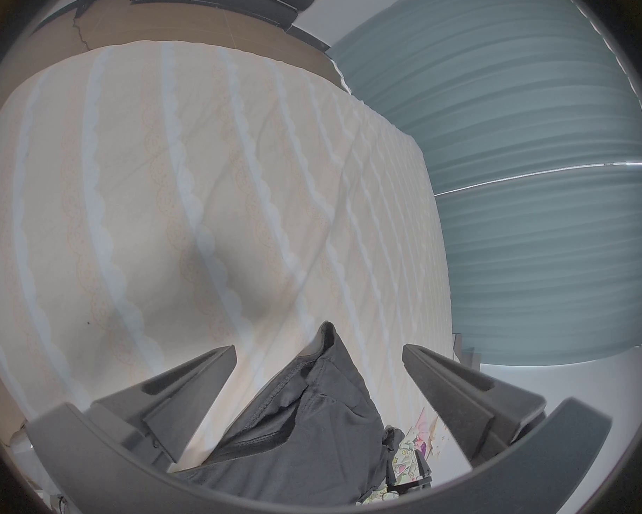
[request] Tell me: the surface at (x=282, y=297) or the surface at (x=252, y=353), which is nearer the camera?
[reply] surface at (x=252, y=353)
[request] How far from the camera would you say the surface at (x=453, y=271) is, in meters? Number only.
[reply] 1.302
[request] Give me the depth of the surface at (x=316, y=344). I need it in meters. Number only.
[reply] 0.208
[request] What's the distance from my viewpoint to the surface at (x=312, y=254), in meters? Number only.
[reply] 0.216
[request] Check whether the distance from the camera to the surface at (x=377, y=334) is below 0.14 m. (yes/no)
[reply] no
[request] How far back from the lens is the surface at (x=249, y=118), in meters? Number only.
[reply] 0.171
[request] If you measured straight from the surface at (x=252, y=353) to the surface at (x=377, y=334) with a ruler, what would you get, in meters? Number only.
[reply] 0.237
